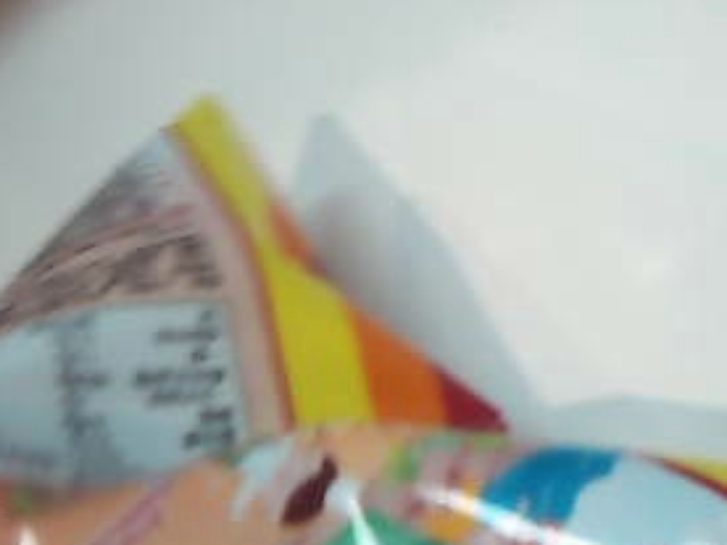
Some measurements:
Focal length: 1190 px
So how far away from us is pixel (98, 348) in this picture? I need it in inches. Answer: 6.5in
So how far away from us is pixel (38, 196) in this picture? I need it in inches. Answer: 15.9in
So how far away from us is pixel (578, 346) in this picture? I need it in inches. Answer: 7.0in
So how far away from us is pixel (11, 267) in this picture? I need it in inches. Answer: 16.1in
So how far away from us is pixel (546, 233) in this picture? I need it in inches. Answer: 7.5in
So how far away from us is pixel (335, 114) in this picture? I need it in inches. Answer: 10.1in
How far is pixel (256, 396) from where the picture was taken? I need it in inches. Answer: 6.2in
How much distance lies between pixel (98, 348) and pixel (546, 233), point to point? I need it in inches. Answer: 2.8in
